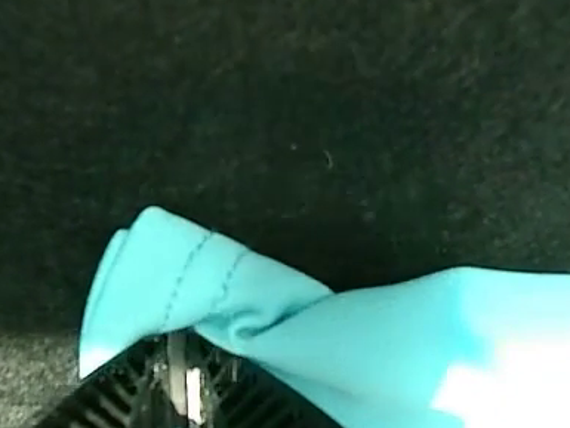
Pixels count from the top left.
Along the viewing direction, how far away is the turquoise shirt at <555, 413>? 14 cm from the camera.
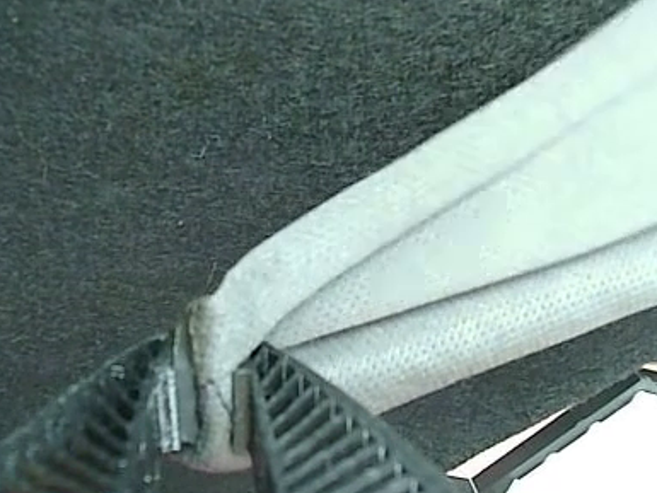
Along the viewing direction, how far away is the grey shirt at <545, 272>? 16 cm from the camera.
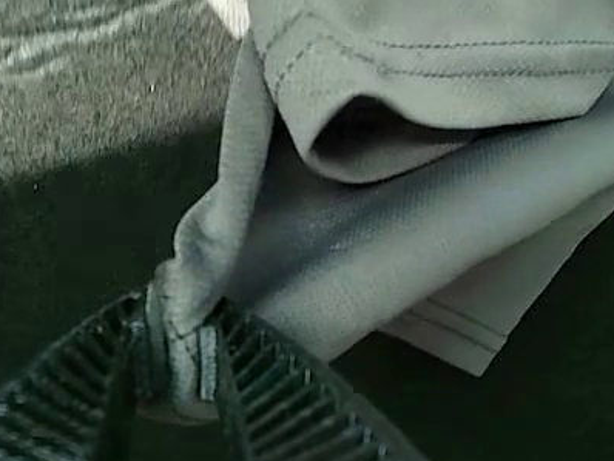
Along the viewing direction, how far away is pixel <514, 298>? 24 cm from the camera.
